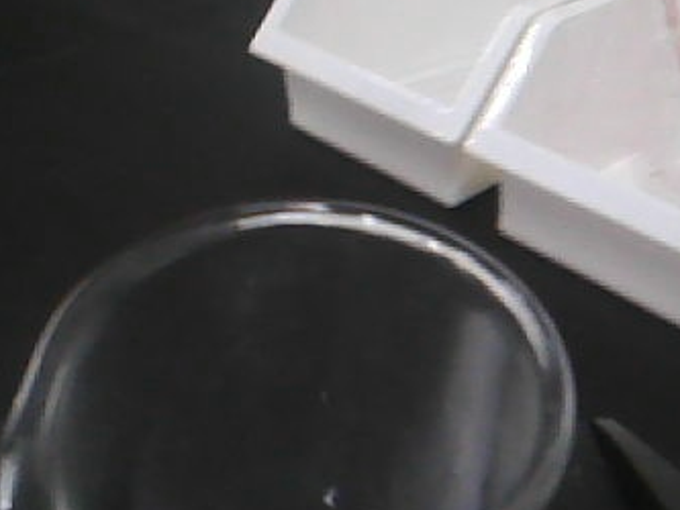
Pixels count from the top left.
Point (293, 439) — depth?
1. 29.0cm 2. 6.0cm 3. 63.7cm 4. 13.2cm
4.
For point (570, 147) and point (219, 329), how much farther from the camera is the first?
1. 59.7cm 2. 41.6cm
2.
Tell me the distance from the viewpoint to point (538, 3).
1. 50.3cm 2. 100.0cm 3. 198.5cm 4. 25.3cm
1.
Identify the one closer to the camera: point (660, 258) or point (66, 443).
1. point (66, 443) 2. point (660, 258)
1.
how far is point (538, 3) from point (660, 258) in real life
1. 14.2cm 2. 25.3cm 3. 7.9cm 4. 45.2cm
1.
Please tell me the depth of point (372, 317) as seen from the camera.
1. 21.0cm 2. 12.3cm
2.
